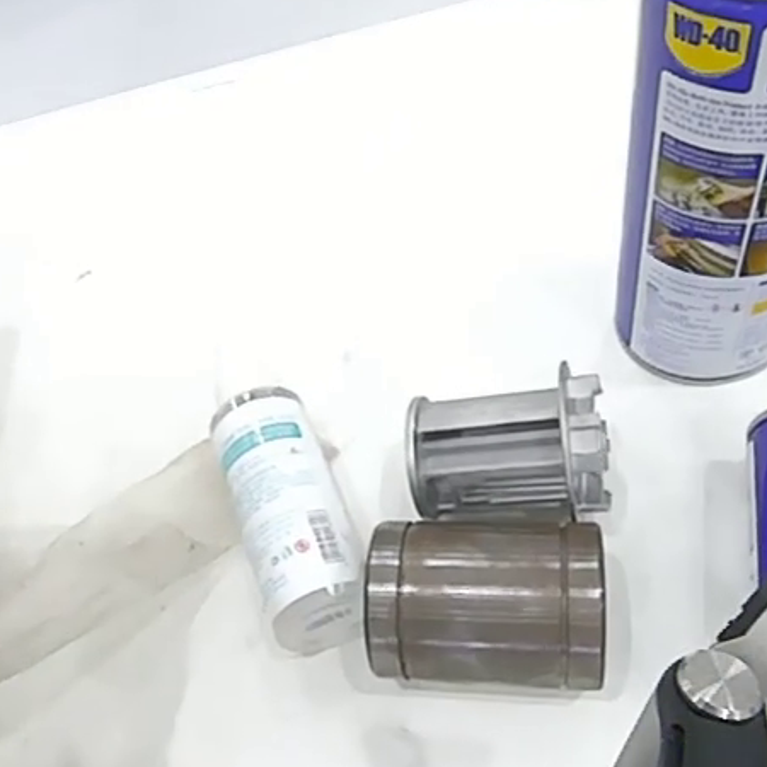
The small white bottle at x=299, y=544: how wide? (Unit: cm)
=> 3.7 cm.
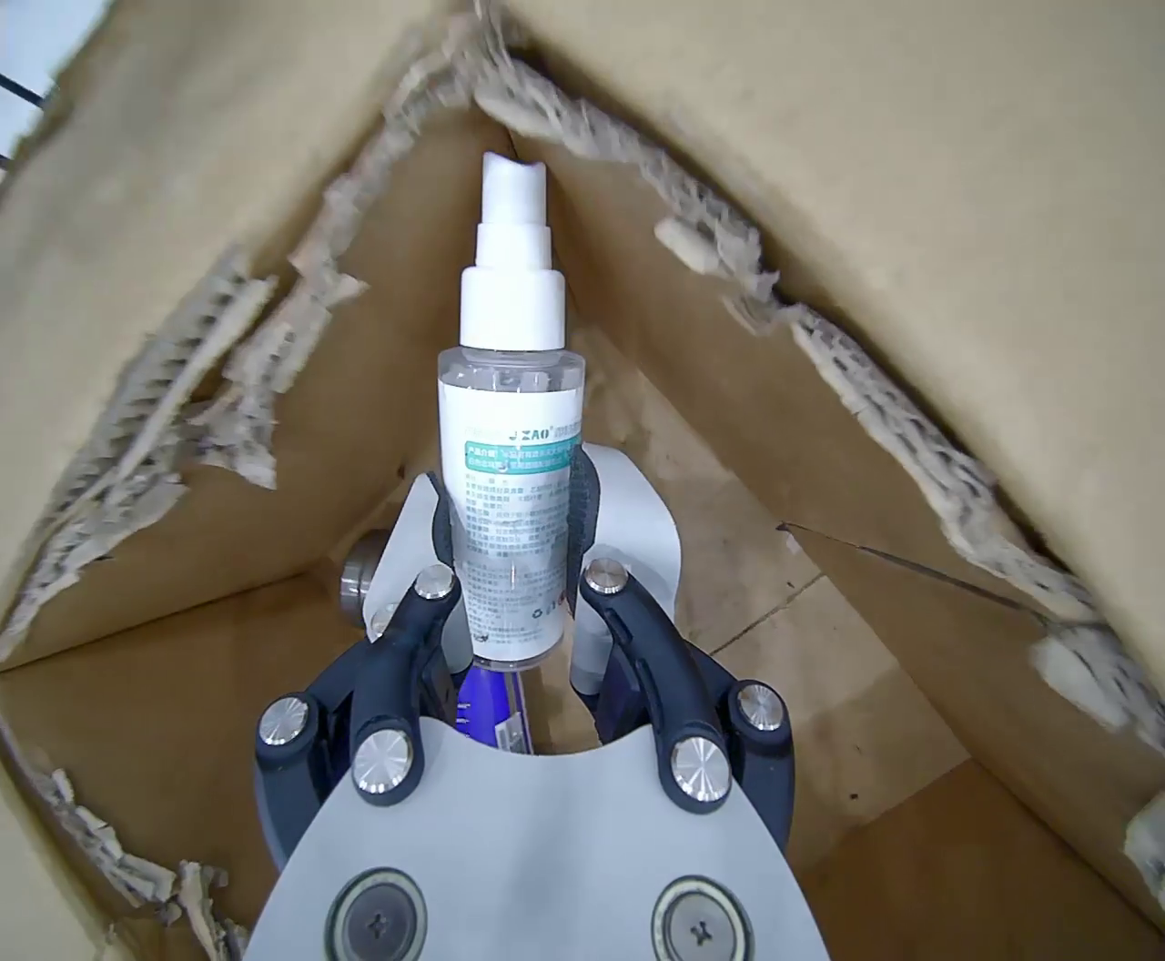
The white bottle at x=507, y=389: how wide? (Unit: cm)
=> 3.4 cm.
